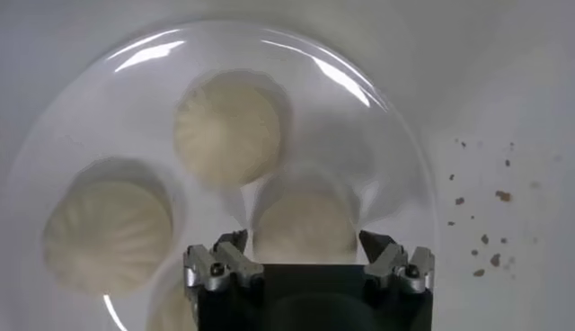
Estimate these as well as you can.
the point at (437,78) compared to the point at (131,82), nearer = The point at (131,82)
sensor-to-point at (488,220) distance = 26.0 cm
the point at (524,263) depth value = 26.1 cm
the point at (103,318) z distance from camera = 22.7 cm
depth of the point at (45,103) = 23.5 cm
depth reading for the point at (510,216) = 26.2 cm
